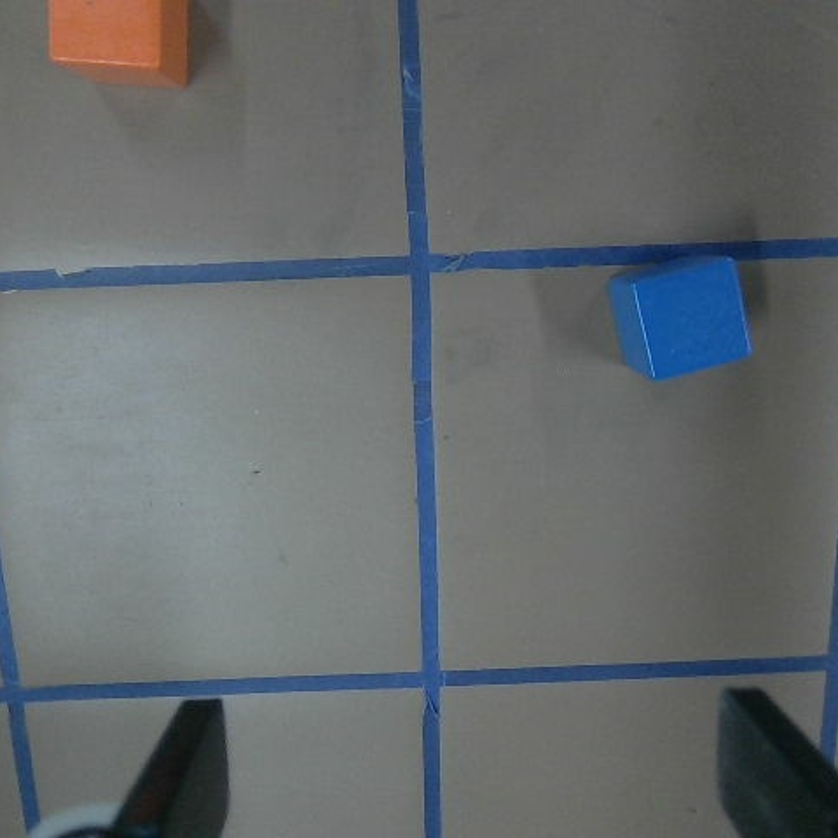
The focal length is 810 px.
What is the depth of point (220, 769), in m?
0.143
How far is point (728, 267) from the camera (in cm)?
38.0
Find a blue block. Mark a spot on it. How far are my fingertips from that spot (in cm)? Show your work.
Where the fingertips would meet: at (466, 711), depth ~ 16.0 cm
Blue block: at (680, 322), depth ~ 38.4 cm
Ahead = object depth - fingertip depth = 38.4 - 16.0 = 22.4 cm
Right of the fingertips ~ 11.7 cm
Down from the fingertips ~ -10.3 cm
Distance = sqrt(ahead**2 + right**2 + down**2) = sqrt(22.4**2 + 11.7**2 + (-10.3)**2) = 27.3 cm
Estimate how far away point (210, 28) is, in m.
0.402
